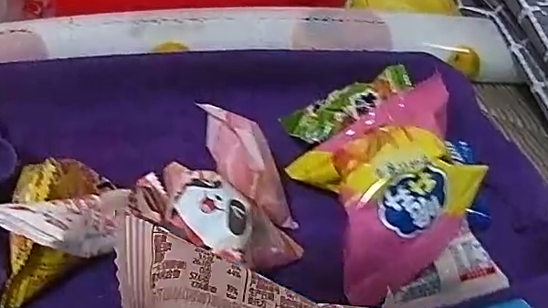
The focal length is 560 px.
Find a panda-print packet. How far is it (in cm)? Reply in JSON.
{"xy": [202, 215], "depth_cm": 21.8}
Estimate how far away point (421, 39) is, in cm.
41.5
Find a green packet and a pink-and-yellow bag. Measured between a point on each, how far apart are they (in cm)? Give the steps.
Green packet: pixel (348, 100), depth ≈ 32.1 cm
Pink-and-yellow bag: pixel (394, 206), depth ≈ 26.9 cm
Offset across the image ≈ 6.2 cm
Depth offset = 32.1 - 26.9 = 5.2 cm
Distance = √(offset across the image² + depth offset²) = √(6.2² + 5.2²) = 8.1 cm
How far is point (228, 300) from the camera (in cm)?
10.5
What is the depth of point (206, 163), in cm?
32.2
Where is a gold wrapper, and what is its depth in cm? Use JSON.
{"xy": [38, 273], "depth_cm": 22.8}
